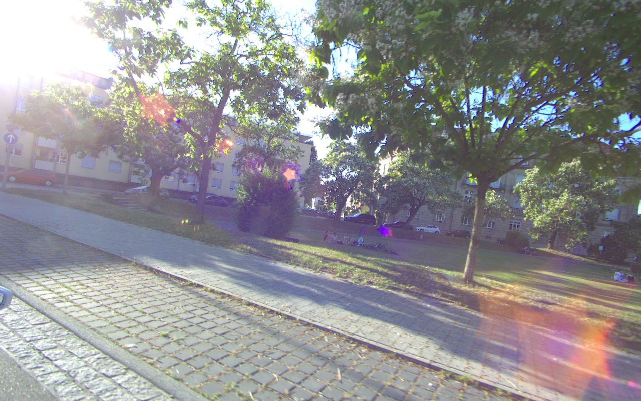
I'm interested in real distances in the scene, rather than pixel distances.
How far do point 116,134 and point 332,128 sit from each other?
53.6ft

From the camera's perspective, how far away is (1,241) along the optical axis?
670 cm

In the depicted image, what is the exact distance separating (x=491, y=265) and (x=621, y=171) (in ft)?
63.1

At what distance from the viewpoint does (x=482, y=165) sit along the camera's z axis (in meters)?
6.40

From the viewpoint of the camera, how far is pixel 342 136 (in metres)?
6.42

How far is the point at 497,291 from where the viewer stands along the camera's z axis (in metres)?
6.82

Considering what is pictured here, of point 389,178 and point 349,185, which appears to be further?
point 389,178

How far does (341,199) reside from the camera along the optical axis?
148ft

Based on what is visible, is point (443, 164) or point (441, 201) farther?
point (441, 201)

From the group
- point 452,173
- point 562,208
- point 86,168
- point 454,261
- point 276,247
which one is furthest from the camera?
point 86,168

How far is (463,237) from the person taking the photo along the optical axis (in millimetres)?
46401

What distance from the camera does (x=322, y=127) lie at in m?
5.80

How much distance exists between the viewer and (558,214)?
4239cm

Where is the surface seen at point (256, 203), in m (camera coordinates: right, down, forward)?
(-2.57, -0.24, 12.90)

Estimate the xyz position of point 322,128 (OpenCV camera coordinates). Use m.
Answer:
(0.00, -1.37, 5.80)

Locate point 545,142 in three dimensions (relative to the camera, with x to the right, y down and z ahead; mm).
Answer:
(3269, -938, 4822)

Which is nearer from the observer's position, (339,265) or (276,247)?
(339,265)

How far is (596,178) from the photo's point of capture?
249 inches

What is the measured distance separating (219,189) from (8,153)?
2821cm

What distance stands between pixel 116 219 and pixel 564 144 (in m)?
13.1

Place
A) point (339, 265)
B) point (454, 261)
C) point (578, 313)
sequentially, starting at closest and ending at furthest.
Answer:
point (578, 313)
point (339, 265)
point (454, 261)

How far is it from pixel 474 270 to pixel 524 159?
2395mm

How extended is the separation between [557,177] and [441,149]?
2.22m
